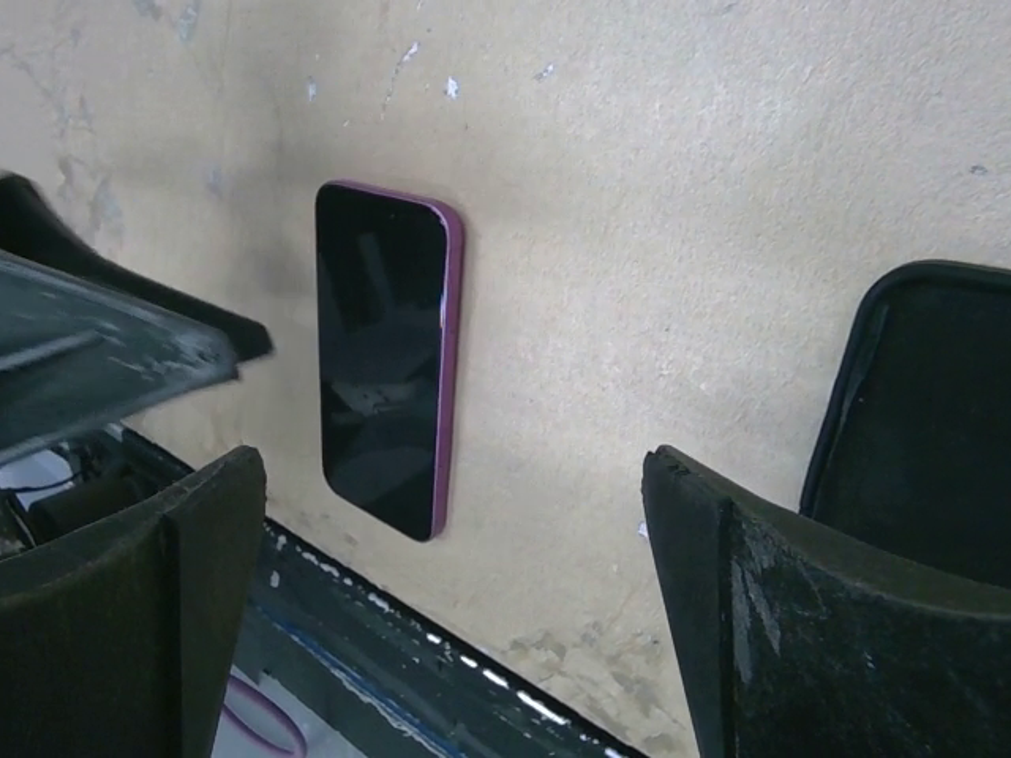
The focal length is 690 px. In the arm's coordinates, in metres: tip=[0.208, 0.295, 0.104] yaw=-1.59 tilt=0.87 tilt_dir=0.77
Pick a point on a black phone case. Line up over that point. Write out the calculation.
Black phone case: pixel (958, 477)
Spot straight below the gripper: (644, 364)
Error right in the image: about 0.085 m
Error up in the image: about -0.012 m
Image right, in the arm's axes = (cos(yaw), sin(yaw)) = (cos(-1.59), sin(-1.59)) = (-0.019, -1.000)
Image up, in the arm's axes = (-sin(yaw), cos(yaw)) = (1.000, -0.019)
Move = error right * image right + error up * image up = 0.085 * (-0.019, -1.000) + (-0.012) * (1.000, -0.019) = (-0.014, -0.085) m
Target = tip + move = (0.208, 0.295) + (-0.014, -0.085) = (0.194, 0.210) m
Distance to move = sqrt((-0.014)^2 + (-0.085)^2) = 0.086 m
Lined up already (within 0.02 m)? 0.086 >= 0.02, so no
